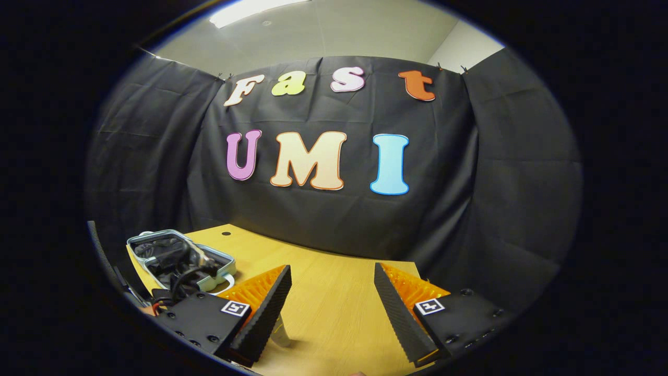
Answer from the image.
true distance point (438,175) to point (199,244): 1.047m
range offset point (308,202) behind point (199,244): 0.287m
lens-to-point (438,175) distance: 0.635m
